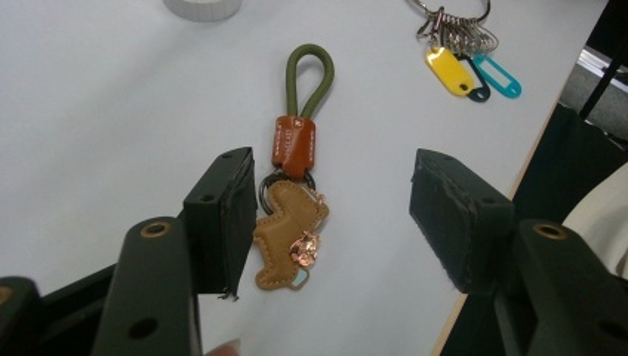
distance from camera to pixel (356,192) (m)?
Pixel (356,192) is at a depth of 0.201 m.
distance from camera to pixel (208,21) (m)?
Pixel (208,21) is at a depth of 0.238 m.
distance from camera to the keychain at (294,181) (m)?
The keychain at (294,181) is at a depth of 0.193 m.
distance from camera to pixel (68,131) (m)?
Pixel (68,131) is at a depth of 0.185 m.
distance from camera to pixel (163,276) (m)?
Pixel (163,276) is at a depth of 0.060 m.
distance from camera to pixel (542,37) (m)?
Pixel (542,37) is at a depth of 0.302 m.
